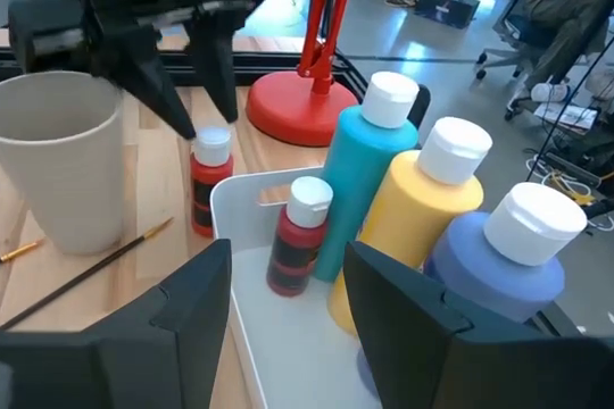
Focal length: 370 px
Query: Moving a pointer leftward across the image, is the white cap near (537, 220) reached after the teal paint bottle near (374, 134)?
Result: no
Query: If each object's y is its pixel distance from the top edge of the image, which is nearer zero, the white cap near (537, 220) or the teal paint bottle near (374, 134)?
Result: the teal paint bottle
Query: In a mirror-image copy of this picture, where would the teal paint bottle near (374, 134) be relative to the white cap near (537, 220): right or left?
Result: right
Query: Rotating the picture 90 degrees counterclockwise, which would sit farther left, the teal paint bottle near (374, 134) or the white cap near (537, 220)?
Result: the teal paint bottle
Query: Towing the teal paint bottle near (374, 134) and the white cap near (537, 220) away from the lens together, is the white cap near (537, 220) the trailing one?
Result: yes
